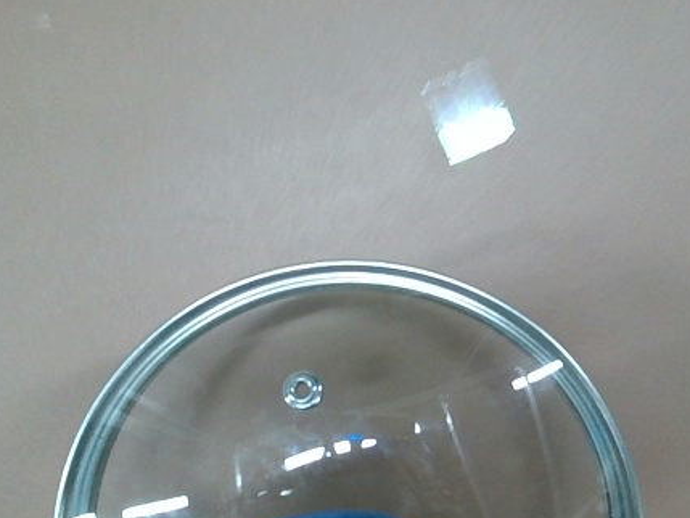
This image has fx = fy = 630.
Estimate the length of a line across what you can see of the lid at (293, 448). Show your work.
Physical size ~ 16.2 cm
Edge pixels: (78, 436), (631, 468)
Size in pixels = sqrt((631 - 78)**2 + (468 - 436)**2) = 554 px
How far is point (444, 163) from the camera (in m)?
0.237
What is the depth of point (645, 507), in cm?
25.2
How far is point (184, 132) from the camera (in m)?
0.235
